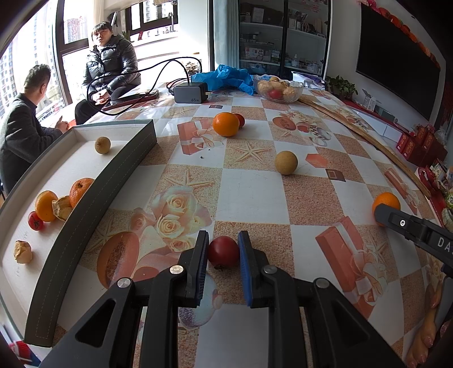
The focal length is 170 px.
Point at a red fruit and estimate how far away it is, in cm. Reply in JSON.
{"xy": [224, 249], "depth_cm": 10.2}
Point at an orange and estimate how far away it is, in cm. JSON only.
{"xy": [225, 123], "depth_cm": 20.8}
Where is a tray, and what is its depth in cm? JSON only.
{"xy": [78, 161], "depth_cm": 20.0}
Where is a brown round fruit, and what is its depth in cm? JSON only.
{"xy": [102, 143], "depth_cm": 19.2}
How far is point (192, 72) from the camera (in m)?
1.032
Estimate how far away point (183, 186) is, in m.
0.165
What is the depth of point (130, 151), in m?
0.168
